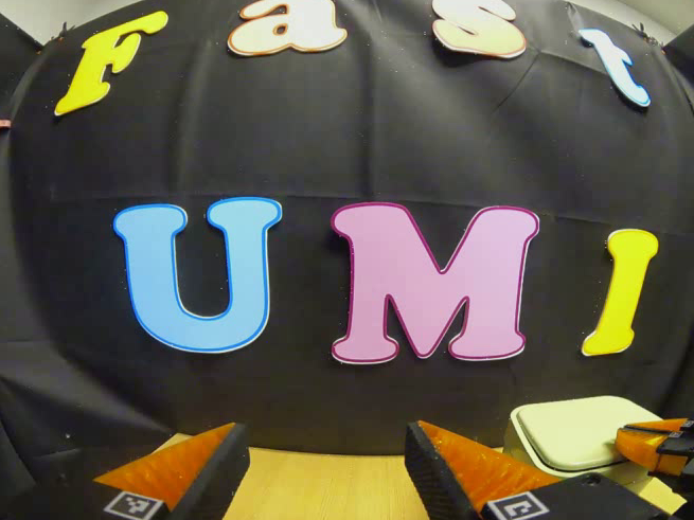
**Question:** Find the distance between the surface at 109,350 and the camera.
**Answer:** about 56 centimetres

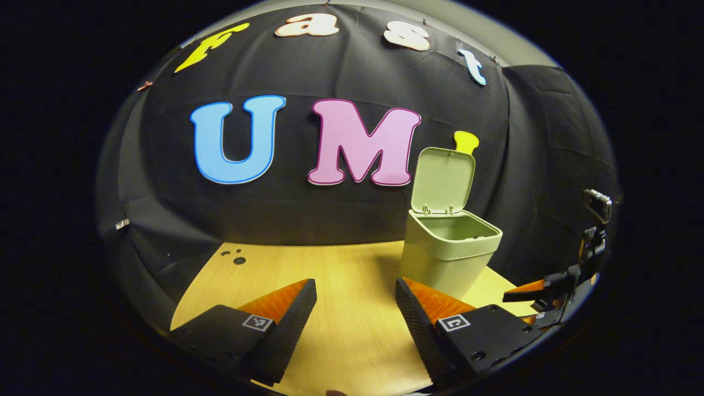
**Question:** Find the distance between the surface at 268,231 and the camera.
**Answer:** about 62 centimetres

